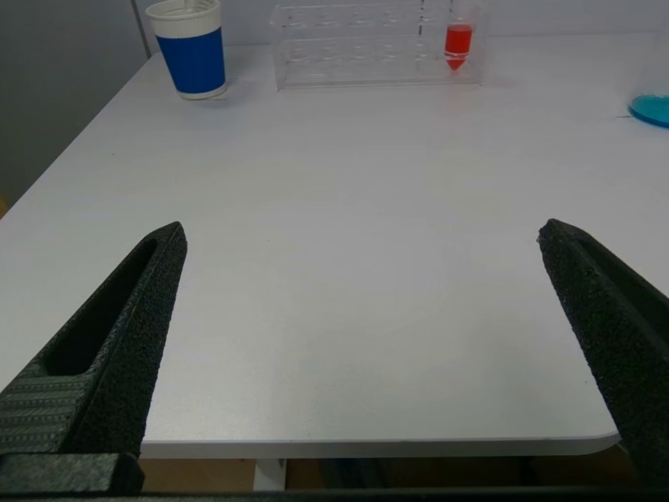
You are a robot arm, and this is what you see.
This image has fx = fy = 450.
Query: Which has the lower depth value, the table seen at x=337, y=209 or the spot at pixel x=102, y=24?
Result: table seen at x=337, y=209
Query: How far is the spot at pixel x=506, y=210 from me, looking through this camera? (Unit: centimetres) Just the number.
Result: 33.3
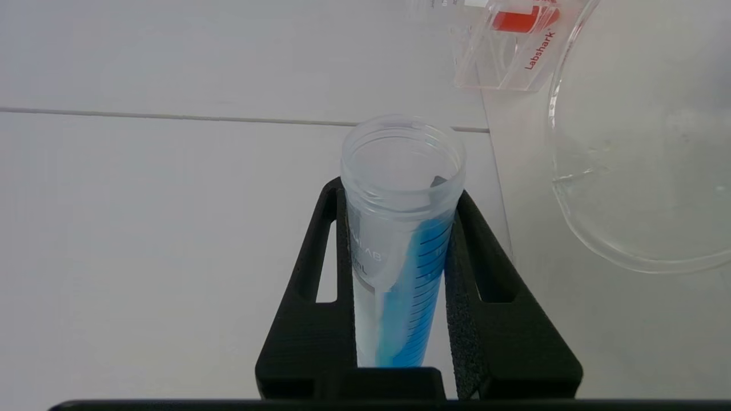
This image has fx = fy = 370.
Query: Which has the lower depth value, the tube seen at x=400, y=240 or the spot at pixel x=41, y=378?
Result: tube seen at x=400, y=240
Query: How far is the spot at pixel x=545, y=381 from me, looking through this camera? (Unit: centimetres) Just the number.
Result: 6.2
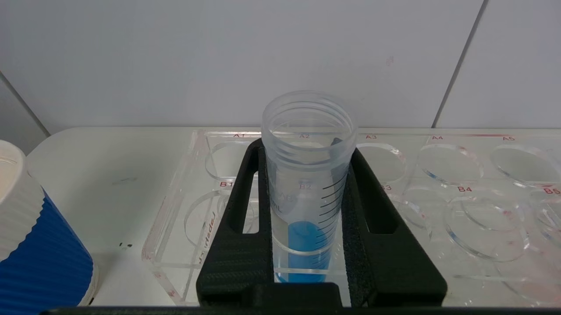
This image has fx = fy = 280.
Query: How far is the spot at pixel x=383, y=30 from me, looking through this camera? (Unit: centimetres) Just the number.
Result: 20.9
